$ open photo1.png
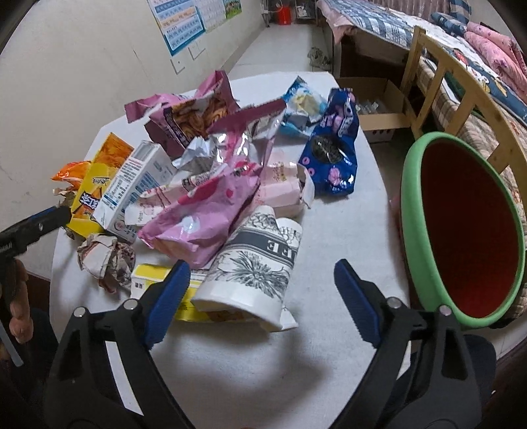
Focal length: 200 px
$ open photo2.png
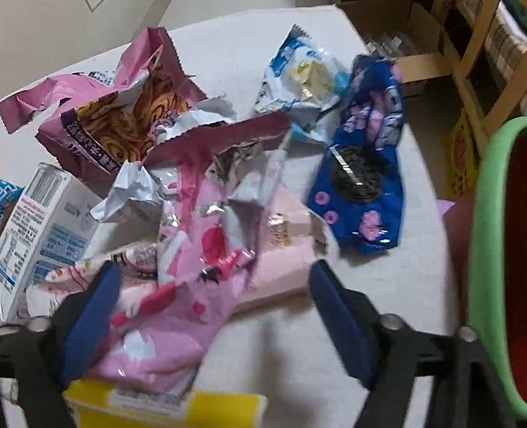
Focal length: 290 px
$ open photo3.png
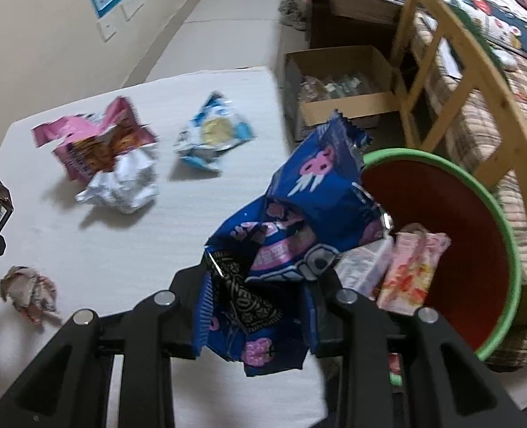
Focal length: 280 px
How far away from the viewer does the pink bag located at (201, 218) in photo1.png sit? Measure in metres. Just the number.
0.137
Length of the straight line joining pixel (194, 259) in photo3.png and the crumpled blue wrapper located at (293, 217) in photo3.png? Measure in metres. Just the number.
0.194
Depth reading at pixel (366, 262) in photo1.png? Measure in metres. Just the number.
0.161
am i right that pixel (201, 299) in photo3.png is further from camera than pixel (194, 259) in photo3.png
no
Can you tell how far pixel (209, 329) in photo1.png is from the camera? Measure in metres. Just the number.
0.155
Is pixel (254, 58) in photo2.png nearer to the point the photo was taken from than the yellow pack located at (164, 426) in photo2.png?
no
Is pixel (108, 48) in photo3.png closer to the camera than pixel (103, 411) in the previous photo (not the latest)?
no
